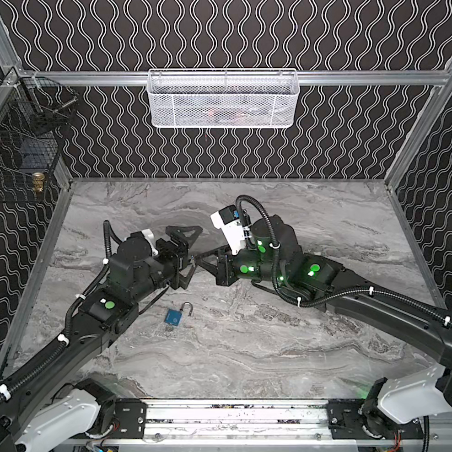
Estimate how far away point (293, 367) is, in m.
0.839
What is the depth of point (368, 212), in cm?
114.6
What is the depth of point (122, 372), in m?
0.825
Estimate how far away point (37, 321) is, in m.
0.906
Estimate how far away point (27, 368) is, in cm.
46.6
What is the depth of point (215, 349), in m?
0.861
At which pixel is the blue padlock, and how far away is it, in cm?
(173, 317), 90.2 cm
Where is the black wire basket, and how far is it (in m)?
(15, 159), 0.945 m
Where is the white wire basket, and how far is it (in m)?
(264, 102), 0.958 m
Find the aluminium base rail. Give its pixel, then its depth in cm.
(139, 422), 75.1 cm
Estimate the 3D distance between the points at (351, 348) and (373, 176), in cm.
66.6
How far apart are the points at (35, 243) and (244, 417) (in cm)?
78.9
